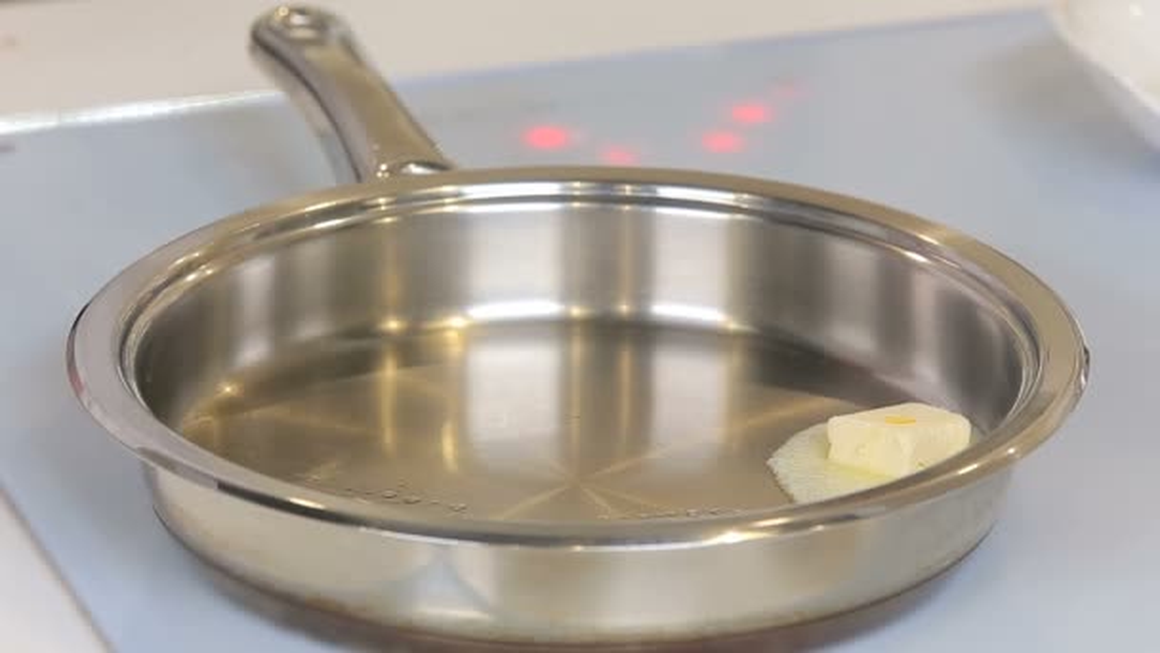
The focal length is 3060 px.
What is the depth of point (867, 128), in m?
1.095
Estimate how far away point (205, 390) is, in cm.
86.8
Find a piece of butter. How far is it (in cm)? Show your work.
Position in the image: (897, 438)
Opposite edges: (830, 443), (970, 432)
Span in pixels = sqrt((970 - 830)^2 + (443 - 432)^2) = 140 px
True span ≈ 3.6 cm
Depth = focal length * true span / span in pixels = 3060 * 3.6 / 140 = 78.7 cm
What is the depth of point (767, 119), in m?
1.098
